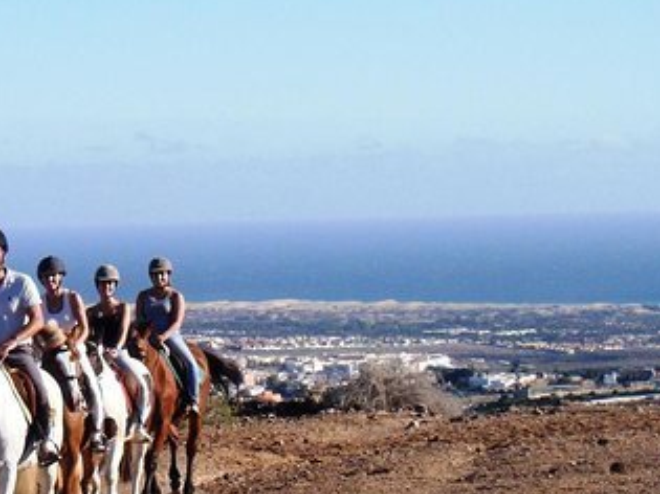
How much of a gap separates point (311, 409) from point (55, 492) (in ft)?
44.2

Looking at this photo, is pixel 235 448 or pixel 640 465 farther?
pixel 235 448

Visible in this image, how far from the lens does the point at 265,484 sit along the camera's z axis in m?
19.0

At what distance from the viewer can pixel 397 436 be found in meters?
24.5

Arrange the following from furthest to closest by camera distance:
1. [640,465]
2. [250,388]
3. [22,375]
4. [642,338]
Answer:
[642,338] → [250,388] → [640,465] → [22,375]

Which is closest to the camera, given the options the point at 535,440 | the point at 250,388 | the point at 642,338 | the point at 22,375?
the point at 22,375

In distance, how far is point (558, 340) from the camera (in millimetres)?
77564

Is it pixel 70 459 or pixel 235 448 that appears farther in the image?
pixel 235 448

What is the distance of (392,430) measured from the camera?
25641 mm

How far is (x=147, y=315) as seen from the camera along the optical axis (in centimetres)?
1858

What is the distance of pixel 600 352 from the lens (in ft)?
219

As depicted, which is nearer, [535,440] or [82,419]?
[82,419]

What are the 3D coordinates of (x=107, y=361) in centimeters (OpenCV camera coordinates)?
(-213, 110, 1680)

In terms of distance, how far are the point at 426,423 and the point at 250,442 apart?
3.43 meters

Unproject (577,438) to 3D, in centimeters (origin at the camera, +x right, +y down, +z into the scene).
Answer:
(295, 230, 2138)

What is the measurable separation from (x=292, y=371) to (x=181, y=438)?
2583 centimetres

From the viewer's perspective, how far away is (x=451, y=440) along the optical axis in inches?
881

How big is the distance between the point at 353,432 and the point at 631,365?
3312 centimetres

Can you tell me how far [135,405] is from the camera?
1705 centimetres

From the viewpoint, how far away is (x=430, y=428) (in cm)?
2536

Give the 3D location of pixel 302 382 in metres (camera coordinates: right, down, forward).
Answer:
(-0.61, 3.01, 39.26)

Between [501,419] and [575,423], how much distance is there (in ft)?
5.14

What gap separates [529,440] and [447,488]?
444cm
